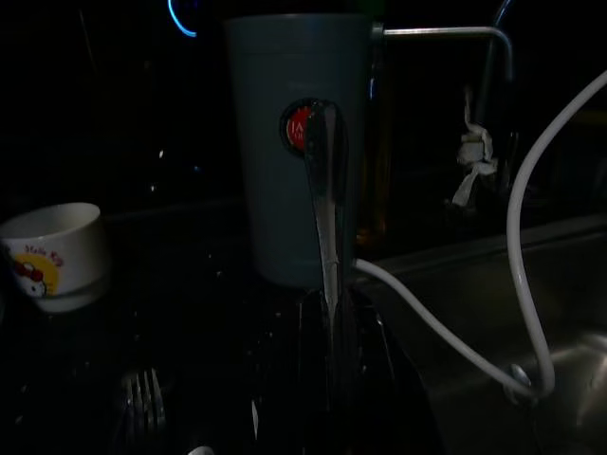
(1) Check if the spot at pixel x=450, y=376 is closer to camera than the spoon @ x=323, y=179. Return a boolean.
Solution: false
(2) How far away from the viewer does the spot at pixel x=70, y=325 sit in m?
Solution: 0.329
(3) Depth reading at the spot at pixel x=462, y=163 in m?
Solution: 0.499
(4) At what distance from the camera does the spot at pixel x=48, y=222 appear in m?
Solution: 0.367
